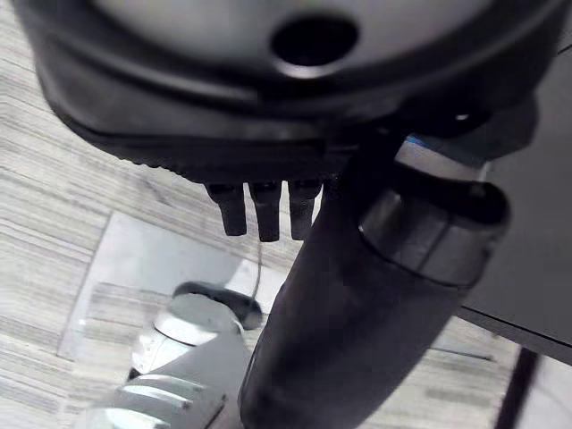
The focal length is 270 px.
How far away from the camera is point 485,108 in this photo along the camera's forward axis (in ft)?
0.175

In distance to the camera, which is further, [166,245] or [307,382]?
[166,245]

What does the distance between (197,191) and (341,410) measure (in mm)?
614

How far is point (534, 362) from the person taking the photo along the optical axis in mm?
686

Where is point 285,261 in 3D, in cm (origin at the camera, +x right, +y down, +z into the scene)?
(-3.3, 8.8, 65.4)

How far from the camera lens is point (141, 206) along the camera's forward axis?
606 mm

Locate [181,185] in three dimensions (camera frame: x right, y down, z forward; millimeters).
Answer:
(-266, -90, 613)

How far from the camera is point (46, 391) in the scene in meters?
0.607

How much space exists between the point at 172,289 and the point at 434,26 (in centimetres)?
68.6

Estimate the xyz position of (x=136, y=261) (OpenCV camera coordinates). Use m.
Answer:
(-0.368, 0.082, 0.611)

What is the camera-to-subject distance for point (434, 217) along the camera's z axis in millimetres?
41

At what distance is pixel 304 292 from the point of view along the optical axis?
0.206 feet

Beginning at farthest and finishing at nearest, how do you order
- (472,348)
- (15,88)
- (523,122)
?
(472,348) → (15,88) → (523,122)

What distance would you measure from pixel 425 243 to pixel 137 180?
683 millimetres

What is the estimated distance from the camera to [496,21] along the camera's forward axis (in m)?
0.042

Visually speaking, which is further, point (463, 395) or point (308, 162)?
point (463, 395)

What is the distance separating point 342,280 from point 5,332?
2.889ft

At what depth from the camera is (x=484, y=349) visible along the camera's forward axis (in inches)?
29.52

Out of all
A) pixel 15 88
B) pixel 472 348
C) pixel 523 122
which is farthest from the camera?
pixel 472 348

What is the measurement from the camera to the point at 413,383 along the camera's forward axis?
72.6 cm

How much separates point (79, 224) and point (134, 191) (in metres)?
0.140

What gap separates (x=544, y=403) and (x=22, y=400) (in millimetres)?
1223

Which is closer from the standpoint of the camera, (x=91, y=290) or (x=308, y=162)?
(x=308, y=162)
